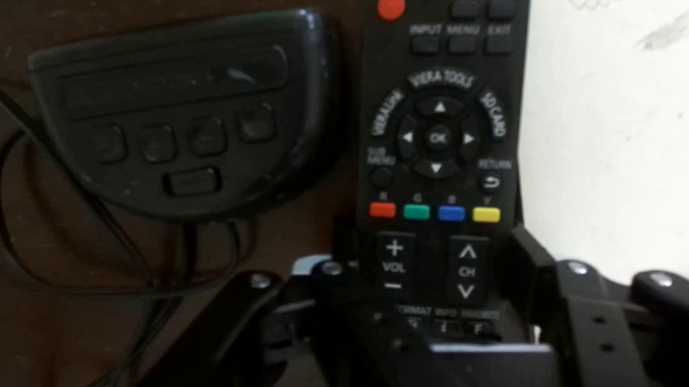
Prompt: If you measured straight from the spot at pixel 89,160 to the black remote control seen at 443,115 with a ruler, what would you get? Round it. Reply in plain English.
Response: distance from the spot at pixel 89,160 to the black remote control seen at 443,115 is roughly 11 cm

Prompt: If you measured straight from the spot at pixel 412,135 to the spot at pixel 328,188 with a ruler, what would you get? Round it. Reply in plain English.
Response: distance from the spot at pixel 412,135 to the spot at pixel 328,188 is roughly 5 cm

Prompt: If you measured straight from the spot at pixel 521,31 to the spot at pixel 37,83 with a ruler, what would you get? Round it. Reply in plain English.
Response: distance from the spot at pixel 521,31 to the spot at pixel 37,83 is roughly 14 cm

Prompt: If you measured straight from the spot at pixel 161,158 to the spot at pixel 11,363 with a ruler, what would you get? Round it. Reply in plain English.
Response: distance from the spot at pixel 161,158 to the spot at pixel 11,363 is roughly 14 cm

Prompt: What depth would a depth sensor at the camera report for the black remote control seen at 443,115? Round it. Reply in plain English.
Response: The black remote control seen at 443,115 appears at a camera distance of 14 cm.

